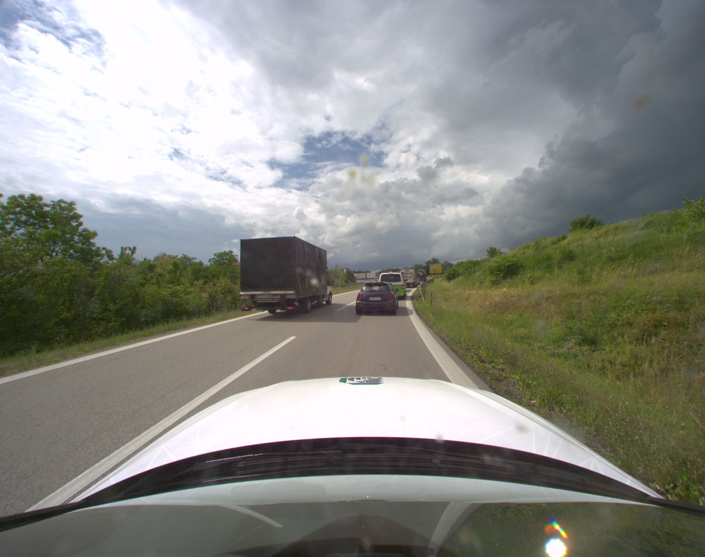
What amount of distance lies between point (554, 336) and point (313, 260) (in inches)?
377

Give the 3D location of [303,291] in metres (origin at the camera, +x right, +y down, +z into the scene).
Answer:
(-2.31, 0.60, 11.23)

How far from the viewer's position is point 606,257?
47.7 ft

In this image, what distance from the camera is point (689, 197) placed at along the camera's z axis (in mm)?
15969

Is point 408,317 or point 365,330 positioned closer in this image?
point 365,330

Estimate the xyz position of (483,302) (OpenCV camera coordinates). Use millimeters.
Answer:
(6097, 1207, 12790)

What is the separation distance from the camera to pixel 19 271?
30.9 ft

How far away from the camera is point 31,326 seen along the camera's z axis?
8.94 m

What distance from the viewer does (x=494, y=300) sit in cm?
1230

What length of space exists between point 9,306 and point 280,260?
8.58 meters

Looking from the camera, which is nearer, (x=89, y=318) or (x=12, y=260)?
(x=12, y=260)

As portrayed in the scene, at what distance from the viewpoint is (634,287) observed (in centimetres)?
693

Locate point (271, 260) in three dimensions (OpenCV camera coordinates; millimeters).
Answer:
(-3268, -605, 10026)

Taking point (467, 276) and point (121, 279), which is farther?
point (467, 276)

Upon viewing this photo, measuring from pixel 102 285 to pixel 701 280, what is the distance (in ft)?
69.4

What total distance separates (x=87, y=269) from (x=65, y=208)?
258 inches

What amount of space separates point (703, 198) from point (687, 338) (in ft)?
59.0

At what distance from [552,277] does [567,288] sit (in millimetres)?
8174

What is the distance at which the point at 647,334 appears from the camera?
5.56 meters

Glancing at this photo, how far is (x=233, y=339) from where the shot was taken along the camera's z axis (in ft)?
22.9

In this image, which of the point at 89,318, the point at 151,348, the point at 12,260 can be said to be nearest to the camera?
the point at 151,348

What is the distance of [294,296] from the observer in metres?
10.1

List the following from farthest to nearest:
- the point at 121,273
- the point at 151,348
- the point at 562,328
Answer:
the point at 121,273 > the point at 562,328 > the point at 151,348
